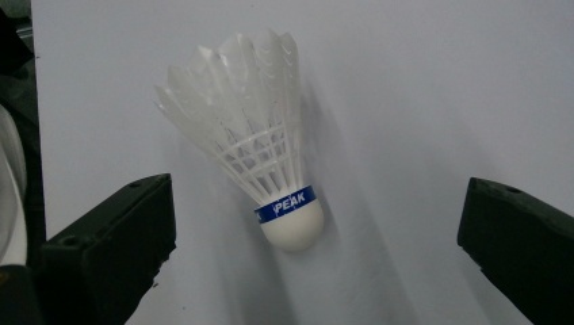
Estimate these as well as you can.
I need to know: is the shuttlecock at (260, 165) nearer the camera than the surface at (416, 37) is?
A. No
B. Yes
B
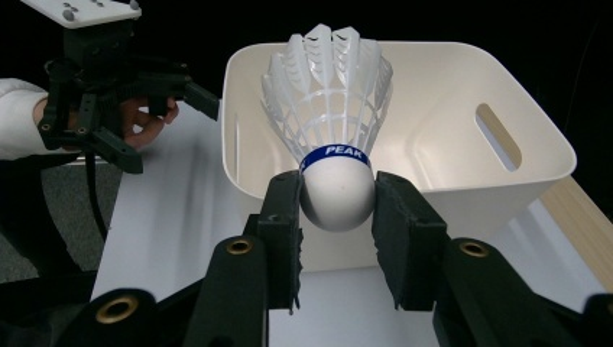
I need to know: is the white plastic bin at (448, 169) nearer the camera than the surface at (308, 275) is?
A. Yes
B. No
B
